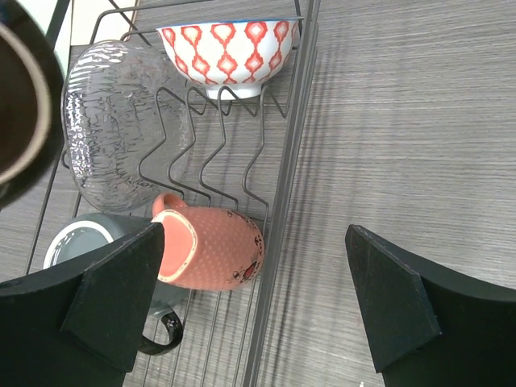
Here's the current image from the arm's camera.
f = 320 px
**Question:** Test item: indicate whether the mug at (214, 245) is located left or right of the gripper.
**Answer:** Left

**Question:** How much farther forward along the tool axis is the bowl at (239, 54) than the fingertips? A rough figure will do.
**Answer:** 139 mm

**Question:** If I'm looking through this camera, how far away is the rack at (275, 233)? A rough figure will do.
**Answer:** 198 mm

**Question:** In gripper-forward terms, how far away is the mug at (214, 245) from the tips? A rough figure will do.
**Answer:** 25 mm

